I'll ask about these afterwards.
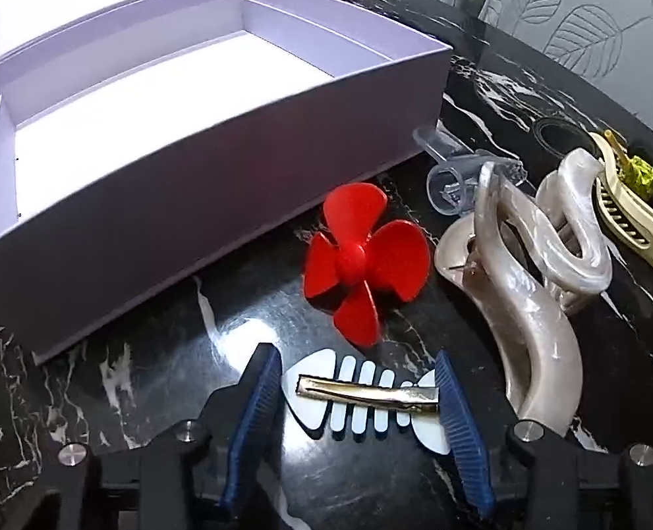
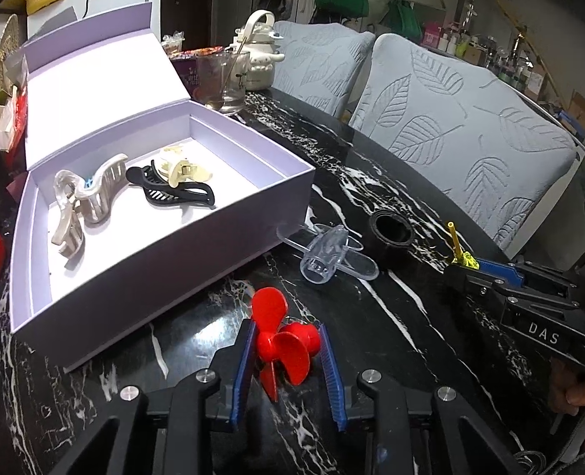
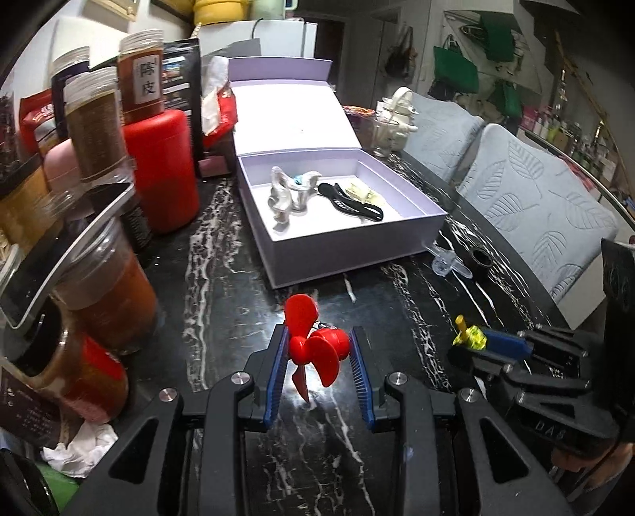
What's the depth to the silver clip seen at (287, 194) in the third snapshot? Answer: 296 mm
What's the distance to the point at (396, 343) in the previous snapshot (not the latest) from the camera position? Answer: 153 mm
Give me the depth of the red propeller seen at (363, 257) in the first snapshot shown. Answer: 129 mm
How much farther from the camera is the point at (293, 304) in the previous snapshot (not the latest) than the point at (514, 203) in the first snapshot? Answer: 37 mm
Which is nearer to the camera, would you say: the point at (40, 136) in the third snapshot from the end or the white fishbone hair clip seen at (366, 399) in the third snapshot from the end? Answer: the white fishbone hair clip seen at (366, 399) in the third snapshot from the end
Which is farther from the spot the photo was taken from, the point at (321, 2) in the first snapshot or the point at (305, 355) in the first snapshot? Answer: the point at (321, 2) in the first snapshot
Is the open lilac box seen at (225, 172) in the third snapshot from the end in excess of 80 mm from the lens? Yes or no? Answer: yes
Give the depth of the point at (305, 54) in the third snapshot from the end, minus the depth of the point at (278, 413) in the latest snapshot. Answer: 104 mm
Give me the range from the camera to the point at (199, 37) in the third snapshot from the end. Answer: 288 mm
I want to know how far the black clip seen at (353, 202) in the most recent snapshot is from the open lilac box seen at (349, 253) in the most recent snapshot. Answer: 113 mm
